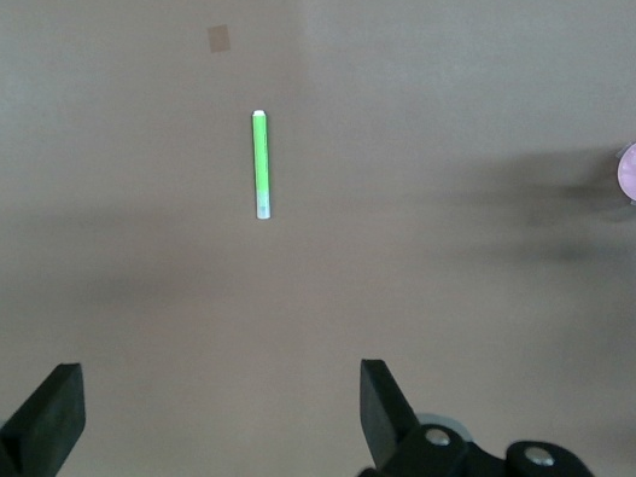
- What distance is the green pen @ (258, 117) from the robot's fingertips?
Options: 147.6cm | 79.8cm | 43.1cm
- 43.1cm
